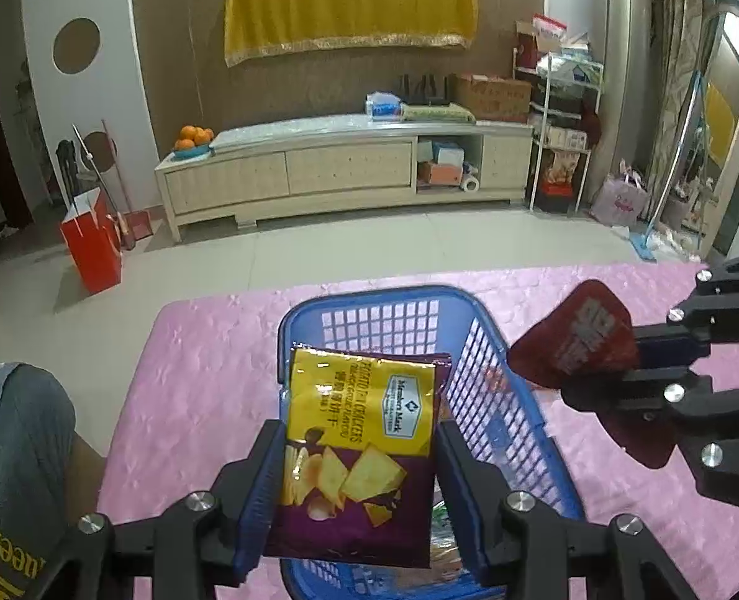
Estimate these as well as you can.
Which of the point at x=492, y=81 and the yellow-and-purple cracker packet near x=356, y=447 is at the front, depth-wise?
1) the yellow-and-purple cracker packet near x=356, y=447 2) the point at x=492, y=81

1

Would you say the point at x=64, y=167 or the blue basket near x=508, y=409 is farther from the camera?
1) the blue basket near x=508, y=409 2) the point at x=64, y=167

2

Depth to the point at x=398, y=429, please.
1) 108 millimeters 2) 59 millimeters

1

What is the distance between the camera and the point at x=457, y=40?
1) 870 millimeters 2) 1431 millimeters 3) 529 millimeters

2

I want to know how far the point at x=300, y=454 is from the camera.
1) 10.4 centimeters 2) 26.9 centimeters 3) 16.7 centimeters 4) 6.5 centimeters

1

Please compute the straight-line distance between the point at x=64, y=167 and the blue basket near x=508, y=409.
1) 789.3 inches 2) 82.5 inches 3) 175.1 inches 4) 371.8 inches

2

